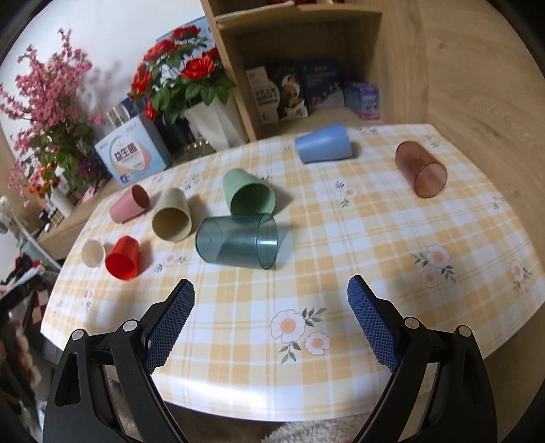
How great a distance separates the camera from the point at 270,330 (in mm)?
213

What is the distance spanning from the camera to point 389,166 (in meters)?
0.352

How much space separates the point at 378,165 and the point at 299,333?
0.337 m

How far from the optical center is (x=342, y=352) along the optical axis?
17.6 cm

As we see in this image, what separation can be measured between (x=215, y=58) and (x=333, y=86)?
451mm

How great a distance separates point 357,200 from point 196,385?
1.131 feet

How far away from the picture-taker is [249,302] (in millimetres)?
244

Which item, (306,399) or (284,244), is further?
(284,244)

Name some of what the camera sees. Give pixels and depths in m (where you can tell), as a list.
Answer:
- clear brown cup (421, 169)
- clear teal cup (238, 240)
- checked tablecloth (341, 239): 0.273 m

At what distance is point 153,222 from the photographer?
1.036 ft

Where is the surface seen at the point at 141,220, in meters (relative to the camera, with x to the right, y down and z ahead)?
(-0.310, -0.015, 0.445)

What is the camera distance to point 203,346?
215mm

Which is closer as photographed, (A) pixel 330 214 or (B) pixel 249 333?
(B) pixel 249 333

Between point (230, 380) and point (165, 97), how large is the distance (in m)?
0.531

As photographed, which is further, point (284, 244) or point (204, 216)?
point (204, 216)

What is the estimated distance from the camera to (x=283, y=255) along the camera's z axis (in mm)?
280

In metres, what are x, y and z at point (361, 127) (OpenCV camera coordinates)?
(0.253, -0.270, 0.492)

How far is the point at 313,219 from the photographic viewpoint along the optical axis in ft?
1.015
